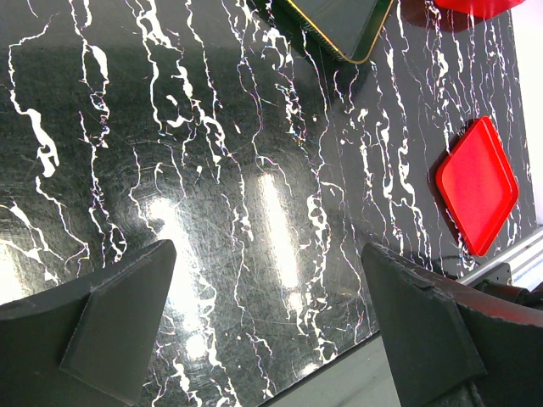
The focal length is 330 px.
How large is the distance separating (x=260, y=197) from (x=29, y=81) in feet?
0.720

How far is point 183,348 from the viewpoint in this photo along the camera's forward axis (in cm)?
31.0

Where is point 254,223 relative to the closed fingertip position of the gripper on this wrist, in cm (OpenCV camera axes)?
(-1.8, -0.2, 20.0)

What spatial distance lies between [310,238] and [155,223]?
0.175m

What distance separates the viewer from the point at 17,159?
24.6 cm

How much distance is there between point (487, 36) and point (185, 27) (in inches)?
22.38

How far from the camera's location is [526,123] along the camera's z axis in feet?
2.200

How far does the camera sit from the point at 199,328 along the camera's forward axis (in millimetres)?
318

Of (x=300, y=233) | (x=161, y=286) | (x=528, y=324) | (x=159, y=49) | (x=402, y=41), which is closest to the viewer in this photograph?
(x=528, y=324)

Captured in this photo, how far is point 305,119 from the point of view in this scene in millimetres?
384

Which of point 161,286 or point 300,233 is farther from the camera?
point 300,233

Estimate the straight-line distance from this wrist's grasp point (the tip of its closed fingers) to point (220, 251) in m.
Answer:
0.189

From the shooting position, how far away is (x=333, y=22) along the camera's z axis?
1.320ft

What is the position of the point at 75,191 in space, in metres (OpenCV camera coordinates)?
(-0.159, -0.013, 0.266)

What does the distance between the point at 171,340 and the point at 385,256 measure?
0.249 m

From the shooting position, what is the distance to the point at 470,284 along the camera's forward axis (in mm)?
559

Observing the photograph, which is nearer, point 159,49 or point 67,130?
point 67,130

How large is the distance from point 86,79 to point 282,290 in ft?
0.904

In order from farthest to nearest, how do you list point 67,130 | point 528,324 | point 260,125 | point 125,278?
point 260,125
point 67,130
point 125,278
point 528,324

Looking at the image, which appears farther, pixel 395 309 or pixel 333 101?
pixel 333 101

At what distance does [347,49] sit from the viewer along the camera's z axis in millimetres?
413

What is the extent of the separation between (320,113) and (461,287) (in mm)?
332

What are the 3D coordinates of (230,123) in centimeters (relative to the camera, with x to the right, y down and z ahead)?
(-4.3, -8.4, 33.5)

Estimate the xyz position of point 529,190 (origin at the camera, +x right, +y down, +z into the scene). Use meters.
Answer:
(0.534, -0.034, 0.679)

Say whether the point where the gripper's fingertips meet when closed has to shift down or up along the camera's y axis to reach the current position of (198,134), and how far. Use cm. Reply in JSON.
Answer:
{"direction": "up", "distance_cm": 8.9}

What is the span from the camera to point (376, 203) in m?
0.444

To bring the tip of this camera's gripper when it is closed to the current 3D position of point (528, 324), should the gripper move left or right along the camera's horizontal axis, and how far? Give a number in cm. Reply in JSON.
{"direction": "right", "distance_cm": 4.5}
